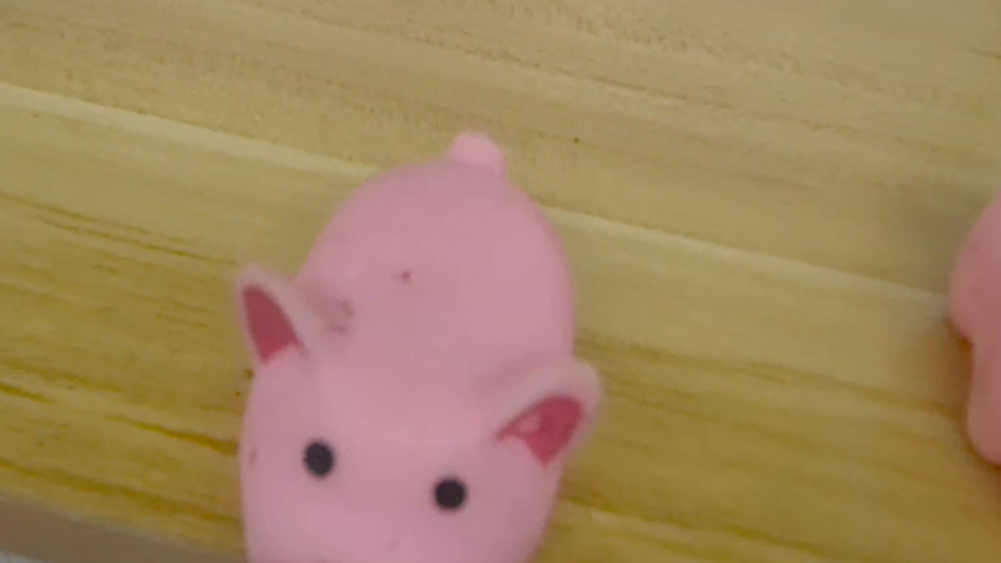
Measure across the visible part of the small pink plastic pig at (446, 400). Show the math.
Physical size ≈ 3.1 cm
Edge pixels: (247, 404), (600, 398)
Size in the image = √((600 - 247)² + (404 - 398)²) = 353 px
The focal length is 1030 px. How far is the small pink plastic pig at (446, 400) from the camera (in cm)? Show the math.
Distance = focal length · physical size / size in the image = 1030 · 3.1 / 353 = 9.0 cm
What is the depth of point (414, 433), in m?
0.09
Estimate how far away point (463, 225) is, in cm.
10.2
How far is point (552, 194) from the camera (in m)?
0.15
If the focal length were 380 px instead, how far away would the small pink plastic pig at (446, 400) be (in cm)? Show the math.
Distance = focal length · physical size / size in the image = 380 · 3.1 / 353 = 3.3 cm
